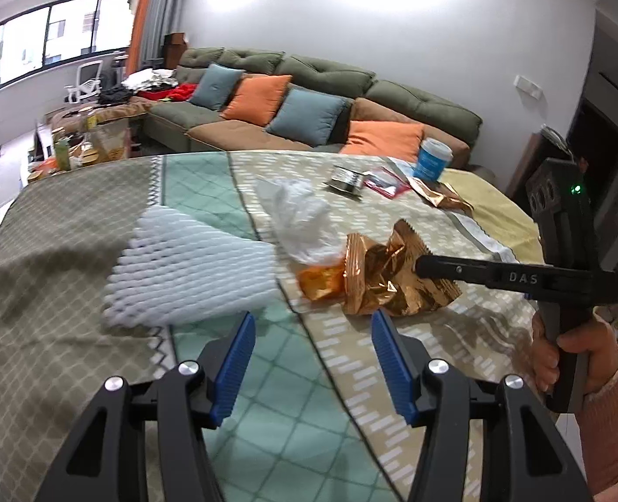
Question: Work out how far pixel (x=418, y=114) is from the camera's viewpoint.
Answer: Roughly 1.203 m

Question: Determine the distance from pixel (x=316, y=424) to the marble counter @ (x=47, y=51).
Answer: Not in view

Question: Check whether the camera can see a plastic bag. Yes or no?
Answer: Yes

